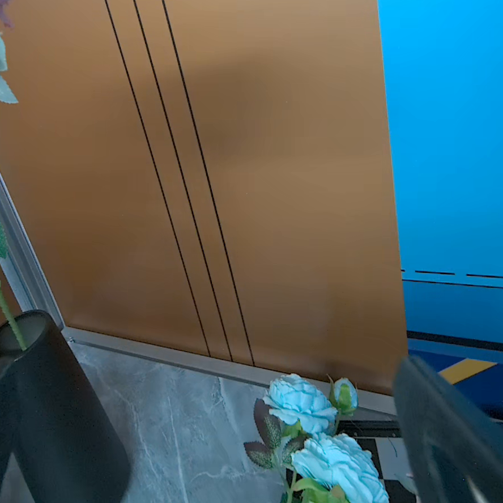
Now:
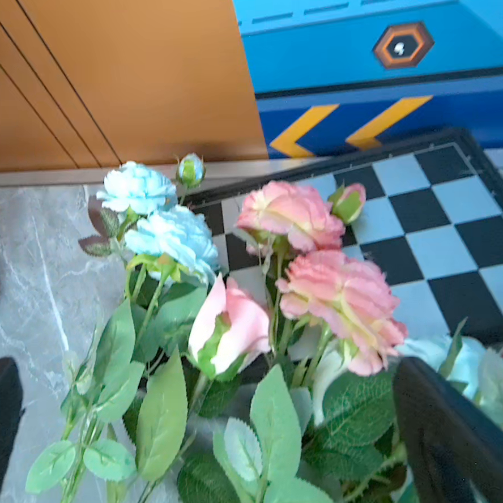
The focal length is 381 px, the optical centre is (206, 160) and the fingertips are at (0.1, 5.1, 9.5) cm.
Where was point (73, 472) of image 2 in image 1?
out of view
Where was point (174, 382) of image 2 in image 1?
out of view
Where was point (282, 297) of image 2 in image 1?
out of view
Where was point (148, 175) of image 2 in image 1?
[314, 393]
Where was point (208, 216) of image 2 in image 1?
[371, 454]
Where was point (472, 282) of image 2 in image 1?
out of view
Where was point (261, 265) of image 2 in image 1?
out of view
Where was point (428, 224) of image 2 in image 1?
out of view
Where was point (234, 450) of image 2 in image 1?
out of view
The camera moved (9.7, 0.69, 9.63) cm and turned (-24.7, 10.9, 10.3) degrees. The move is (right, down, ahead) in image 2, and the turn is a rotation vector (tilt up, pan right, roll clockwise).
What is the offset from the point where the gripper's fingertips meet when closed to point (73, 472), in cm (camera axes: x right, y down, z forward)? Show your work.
Match in image 1: out of view, so can't triangulate
Depth by eye ≈ 23.4 cm
Right of the camera ≈ -8.1 cm
Down from the camera ≈ 17.9 cm
Offset = (right, down, depth) − fingertips = (-8.1, 17.9, 23.4) − (0.1, 5.1, 9.5) = (-8.2, 12.8, 13.9) cm
Between the fingers? no
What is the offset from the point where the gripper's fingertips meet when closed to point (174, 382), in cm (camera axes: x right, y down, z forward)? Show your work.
Match in image 1: out of view, so can't triangulate
Depth by eye ≈ 25.2 cm
Right of the camera ≈ -2.1 cm
Down from the camera ≈ 13.7 cm
Offset = (right, down, depth) − fingertips = (-2.1, 13.7, 25.2) − (0.1, 5.1, 9.5) = (-2.2, 8.6, 15.7) cm
Between the fingers? no
